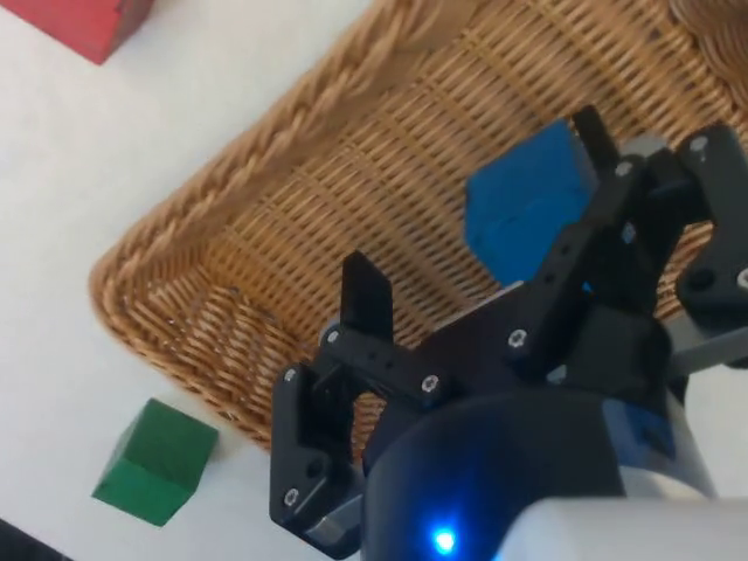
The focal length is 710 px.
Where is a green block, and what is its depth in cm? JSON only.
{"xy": [152, 476], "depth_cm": 42.1}
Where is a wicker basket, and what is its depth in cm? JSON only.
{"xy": [219, 286], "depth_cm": 36.8}
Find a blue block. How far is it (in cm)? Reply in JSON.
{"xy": [535, 189], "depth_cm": 26.0}
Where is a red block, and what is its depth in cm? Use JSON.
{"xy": [91, 26], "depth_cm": 25.6}
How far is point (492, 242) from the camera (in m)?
0.262
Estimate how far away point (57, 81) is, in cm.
32.5
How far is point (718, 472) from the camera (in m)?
0.443
